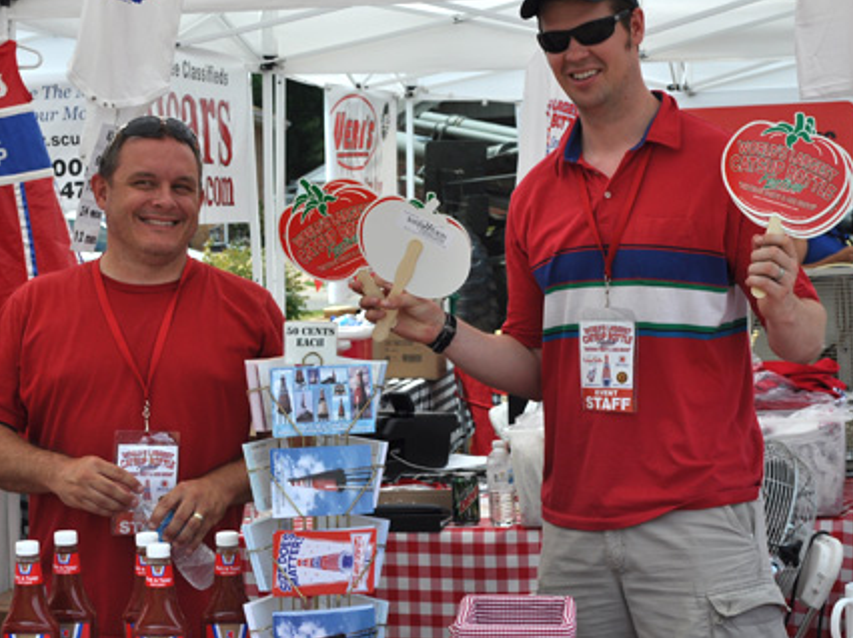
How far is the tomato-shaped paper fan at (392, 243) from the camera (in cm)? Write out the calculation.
Endpoints: (359, 246), (471, 246)
Real span ~ 18.7 cm
Span in the image = 471 - 359 = 112 px
Focal length ~ 1390 px
Depth = focal length * real span / span in the image = 1390 * 18.7 / 112 = 232.1 cm
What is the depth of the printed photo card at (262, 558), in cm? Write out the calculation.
Endpoints: (241, 533), (389, 533)
Real span ~ 21.3 cm
Span in the image = 389 - 241 = 148 px
Depth = focal length * real span / span in the image = 1390 * 21.3 / 148 = 200.0 cm
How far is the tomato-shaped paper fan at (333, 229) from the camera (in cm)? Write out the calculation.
Endpoints: (330, 180), (330, 281)
Real span ~ 17.6 cm
Span in the image = 281 - 180 = 101 px
Depth = focal length * real span / span in the image = 1390 * 17.6 / 101 = 242.2 cm
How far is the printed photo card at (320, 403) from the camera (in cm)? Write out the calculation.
Endpoints: (269, 394), (382, 391)
Real span ~ 16.4 cm
Span in the image = sqrt((382 - 269)**2 + (394 - 391)**2) = 113 px
Depth = focal length * real span / span in the image = 1390 * 16.4 / 113 = 201.7 cm
